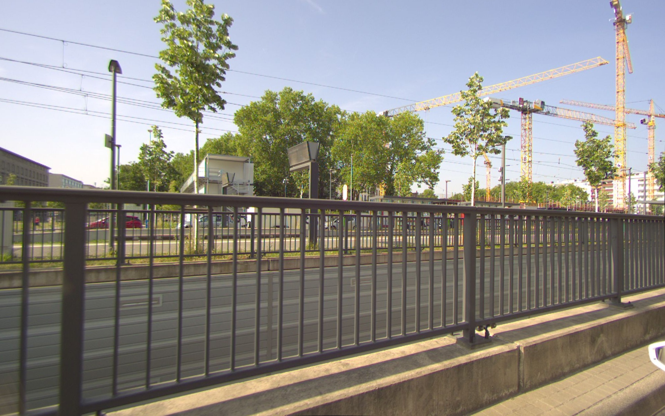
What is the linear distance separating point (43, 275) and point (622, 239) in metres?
8.43

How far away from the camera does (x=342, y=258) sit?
8.64 meters

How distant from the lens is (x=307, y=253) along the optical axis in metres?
8.30

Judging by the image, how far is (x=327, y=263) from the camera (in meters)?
8.41

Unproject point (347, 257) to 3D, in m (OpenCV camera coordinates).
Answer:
(0.31, 1.13, 8.68)

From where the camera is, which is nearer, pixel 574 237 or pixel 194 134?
pixel 574 237

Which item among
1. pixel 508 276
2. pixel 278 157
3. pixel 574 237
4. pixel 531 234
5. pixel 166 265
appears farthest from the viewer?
pixel 278 157

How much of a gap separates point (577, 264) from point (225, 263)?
19.8 ft

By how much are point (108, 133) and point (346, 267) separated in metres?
6.66

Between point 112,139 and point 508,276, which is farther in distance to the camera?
point 508,276

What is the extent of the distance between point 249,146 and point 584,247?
1959 inches

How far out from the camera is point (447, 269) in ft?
34.5

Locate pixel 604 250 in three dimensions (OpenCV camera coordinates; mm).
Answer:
(2998, 428, 3799)

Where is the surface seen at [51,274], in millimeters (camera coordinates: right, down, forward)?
(-4775, 1037, 5736)

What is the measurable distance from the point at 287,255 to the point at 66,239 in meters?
12.9

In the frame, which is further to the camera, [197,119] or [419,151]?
[419,151]

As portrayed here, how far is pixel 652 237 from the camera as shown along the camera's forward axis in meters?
4.48

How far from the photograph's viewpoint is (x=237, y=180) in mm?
40887

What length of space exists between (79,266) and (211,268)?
7.22 ft

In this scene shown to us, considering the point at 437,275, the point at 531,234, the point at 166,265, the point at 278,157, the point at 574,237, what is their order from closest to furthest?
the point at 531,234
the point at 574,237
the point at 166,265
the point at 437,275
the point at 278,157

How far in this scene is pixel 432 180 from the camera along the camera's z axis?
2035 inches

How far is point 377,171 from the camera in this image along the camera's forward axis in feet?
164

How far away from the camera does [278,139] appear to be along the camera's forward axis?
5132cm
